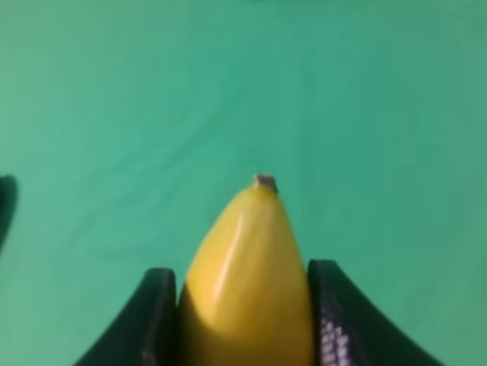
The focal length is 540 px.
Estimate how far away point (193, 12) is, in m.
0.447
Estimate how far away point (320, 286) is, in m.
0.105
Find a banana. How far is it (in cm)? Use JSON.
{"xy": [244, 305], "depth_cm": 9.8}
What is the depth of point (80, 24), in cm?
53.5
